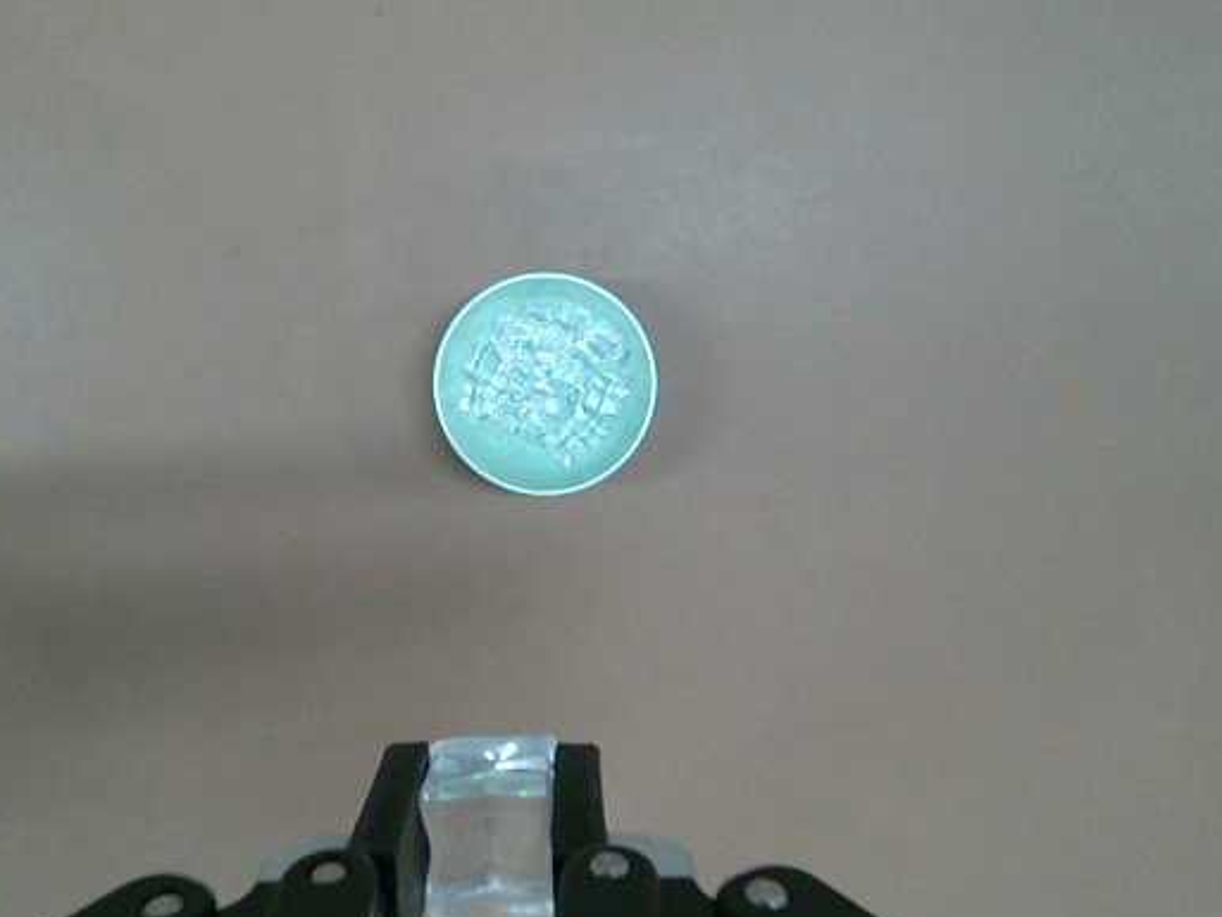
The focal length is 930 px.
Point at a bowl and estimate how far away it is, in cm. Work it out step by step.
Pixel: (460, 429)
Opposite edges: (466, 305), (624, 463)
Span in the image = sqrt((624 - 466)**2 + (463 - 305)**2) = 223 px
Actual span ~ 13.6 cm
Depth = focal length * actual span / span in the image = 930 * 13.6 / 223 = 56.7 cm
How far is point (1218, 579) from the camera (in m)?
0.632
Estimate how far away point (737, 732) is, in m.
0.650
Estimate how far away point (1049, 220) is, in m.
0.592
